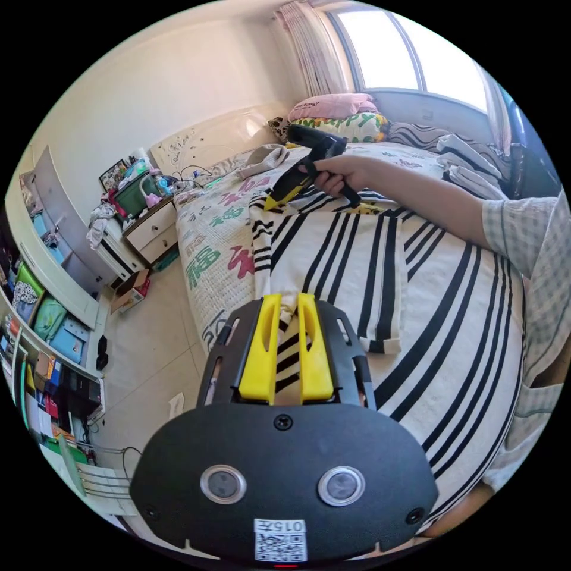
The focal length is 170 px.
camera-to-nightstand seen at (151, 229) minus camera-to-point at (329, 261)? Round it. 33 inches behind.
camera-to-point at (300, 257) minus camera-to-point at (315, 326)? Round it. 5 inches behind.
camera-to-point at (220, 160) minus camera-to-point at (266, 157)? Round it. 31 inches behind.
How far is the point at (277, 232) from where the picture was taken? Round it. About 10 inches from the camera.
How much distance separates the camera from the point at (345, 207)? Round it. About 11 inches.
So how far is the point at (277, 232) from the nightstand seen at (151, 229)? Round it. They're about 56 inches apart.
